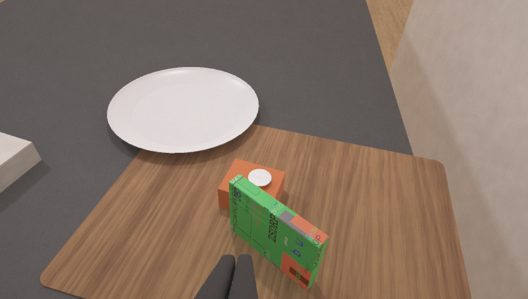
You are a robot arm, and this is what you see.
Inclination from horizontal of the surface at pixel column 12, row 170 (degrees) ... 90 deg
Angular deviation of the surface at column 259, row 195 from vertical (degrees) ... 90 deg
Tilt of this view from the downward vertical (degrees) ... 48 deg
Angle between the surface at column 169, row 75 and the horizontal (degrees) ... 29 deg
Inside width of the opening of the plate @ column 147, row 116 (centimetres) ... 23.2 centimeters
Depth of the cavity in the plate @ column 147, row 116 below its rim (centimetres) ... 1.6 centimeters
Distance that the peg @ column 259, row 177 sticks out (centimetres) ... 0.7 centimeters
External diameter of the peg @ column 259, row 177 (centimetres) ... 2.7 centimeters
